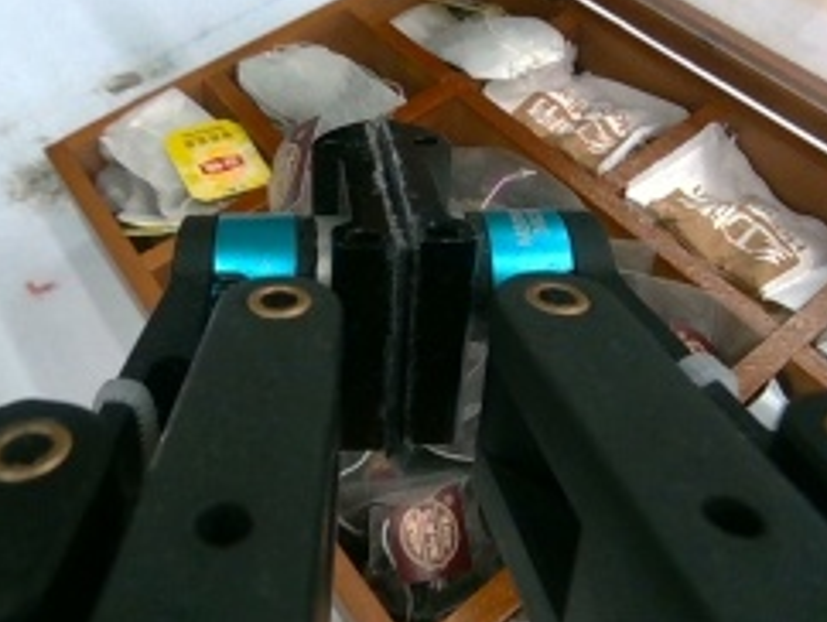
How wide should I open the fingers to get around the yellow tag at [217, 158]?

0.03 m.

